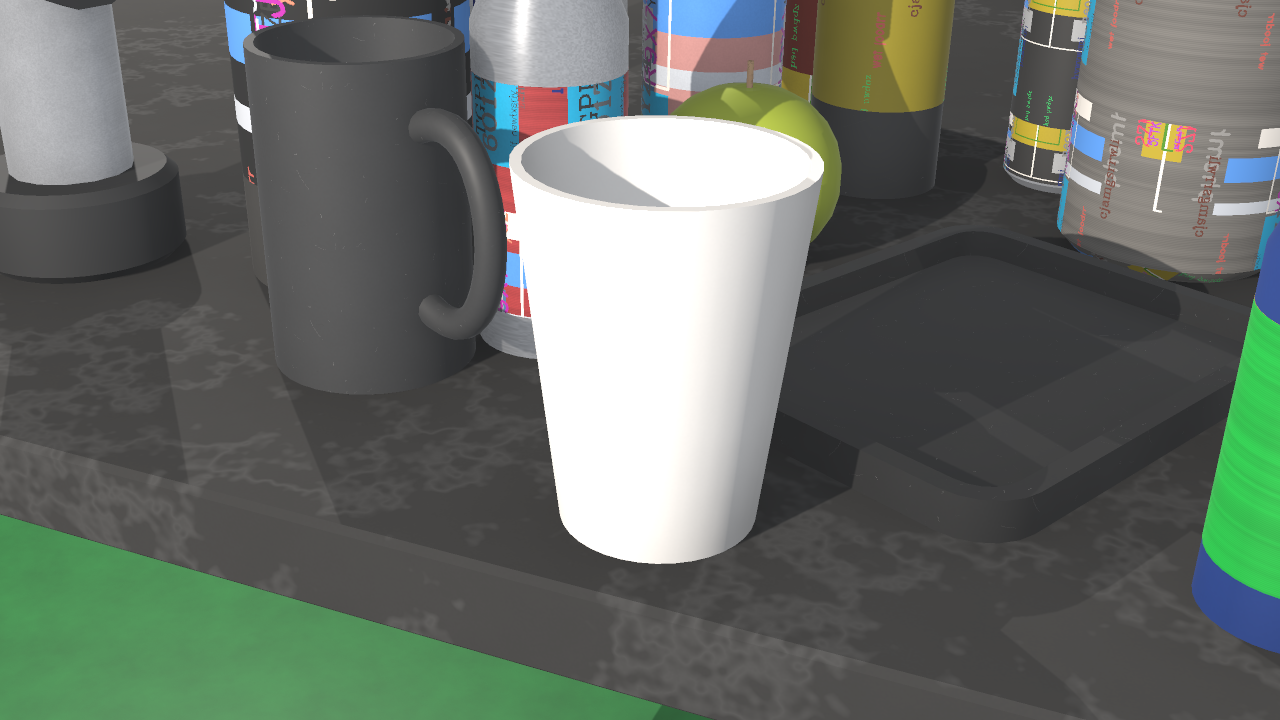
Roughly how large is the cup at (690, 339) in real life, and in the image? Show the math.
Real span ≈ 11.9 cm
Opposite edges: (659, 115), (721, 552)
Apparent span = √((721 - 659)² + (552 - 115)²) = 441 px
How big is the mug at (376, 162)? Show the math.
Real span ≈ 12.6 cm
Opposite edges: (361, 15), (400, 391)
Apparent span = √((400 - 361)² + (391 - 15)²) = 378 px
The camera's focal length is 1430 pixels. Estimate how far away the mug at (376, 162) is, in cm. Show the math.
Distance = focal length × real span / apparent span = 1430 × 12.6 / 378 = 47.7 cm
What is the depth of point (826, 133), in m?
0.544
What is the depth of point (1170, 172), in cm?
53.9
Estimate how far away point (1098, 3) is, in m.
0.548
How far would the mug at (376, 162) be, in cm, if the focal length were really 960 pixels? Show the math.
Distance = focal length × real span / apparent span = 960 × 12.6 / 378 = 32.0 cm
